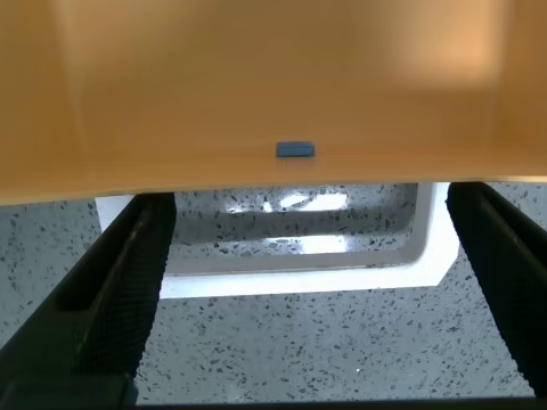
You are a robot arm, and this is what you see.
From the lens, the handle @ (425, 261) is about eighteen centimetres away.
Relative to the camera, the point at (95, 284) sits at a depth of eight centimetres.
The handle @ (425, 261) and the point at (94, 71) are seventeen centimetres apart.
